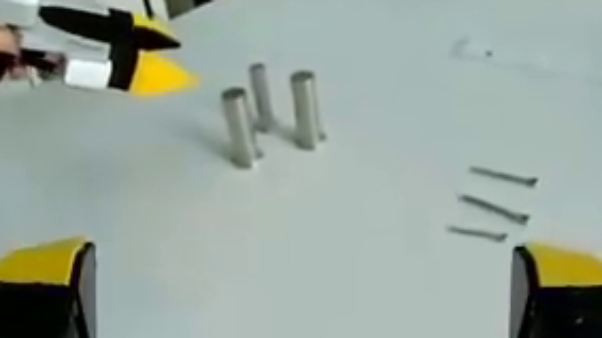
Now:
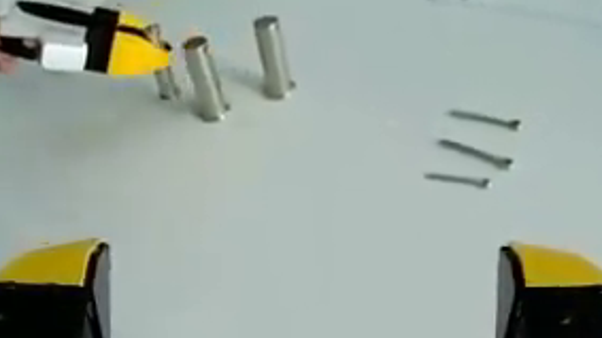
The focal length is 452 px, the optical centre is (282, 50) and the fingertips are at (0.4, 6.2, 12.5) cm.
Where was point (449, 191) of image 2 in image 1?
[467, 244]
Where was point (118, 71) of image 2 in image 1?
[140, 90]
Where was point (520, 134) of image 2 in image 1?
[537, 191]
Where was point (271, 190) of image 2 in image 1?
[299, 236]
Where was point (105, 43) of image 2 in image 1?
[128, 61]
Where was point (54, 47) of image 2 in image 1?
[77, 64]
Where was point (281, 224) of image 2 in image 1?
[309, 269]
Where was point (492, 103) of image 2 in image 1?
[511, 160]
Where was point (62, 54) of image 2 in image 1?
[85, 70]
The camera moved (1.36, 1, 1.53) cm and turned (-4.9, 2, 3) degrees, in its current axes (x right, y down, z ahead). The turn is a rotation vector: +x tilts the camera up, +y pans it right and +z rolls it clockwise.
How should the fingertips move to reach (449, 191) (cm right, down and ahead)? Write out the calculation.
Same point in image 1: (467, 244)
Lens distortion: too large to triangulate
Depth ≈ 24.5 cm
Right of the camera ≈ 9.8 cm
Down from the camera ≈ 8.3 cm
From the fingertips = (right, down, depth) - fingertips = (9.8, 8.3, 24.5) - (0.4, 6.2, 12.5) = (9.4, 2.1, 12.0) cm
Between the fingers? no
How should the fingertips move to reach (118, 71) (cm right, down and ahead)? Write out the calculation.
Same point in image 1: (140, 90)
Lens distortion: too large to triangulate
Depth ≈ 30.1 cm
Right of the camera ≈ -11.5 cm
Down from the camera ≈ 1.5 cm
From the fingertips = (right, down, depth) - fingertips = (-11.5, 1.5, 30.1) - (0.4, 6.2, 12.5) = (-11.9, -4.7, 17.6) cm
Between the fingers? no
